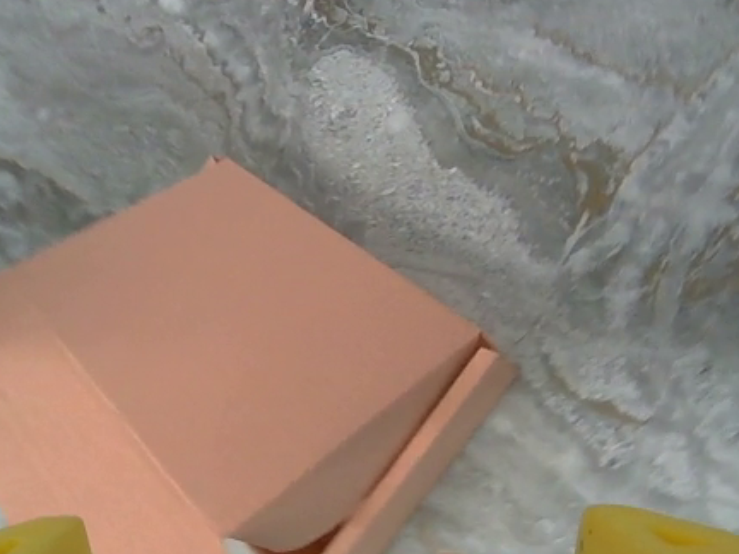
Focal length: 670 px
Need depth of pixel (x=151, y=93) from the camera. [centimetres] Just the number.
39.1
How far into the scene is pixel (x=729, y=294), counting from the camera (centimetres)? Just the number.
22.8
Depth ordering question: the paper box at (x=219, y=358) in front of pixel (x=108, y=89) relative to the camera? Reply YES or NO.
YES
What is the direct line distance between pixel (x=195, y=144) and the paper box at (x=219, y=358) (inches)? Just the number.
7.5
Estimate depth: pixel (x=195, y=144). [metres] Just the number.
0.360
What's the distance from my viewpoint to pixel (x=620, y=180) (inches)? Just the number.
10.1
